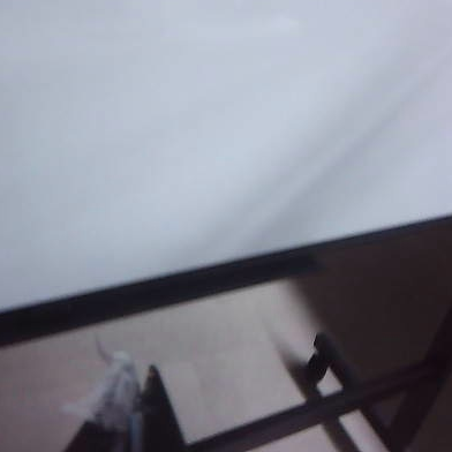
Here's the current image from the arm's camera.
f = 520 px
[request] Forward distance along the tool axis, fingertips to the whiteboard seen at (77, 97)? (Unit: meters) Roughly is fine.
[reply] About 0.30 m, forward only.
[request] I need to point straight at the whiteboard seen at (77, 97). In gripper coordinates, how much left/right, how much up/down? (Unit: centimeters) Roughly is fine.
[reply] You'd move 7 cm left and 6 cm down.
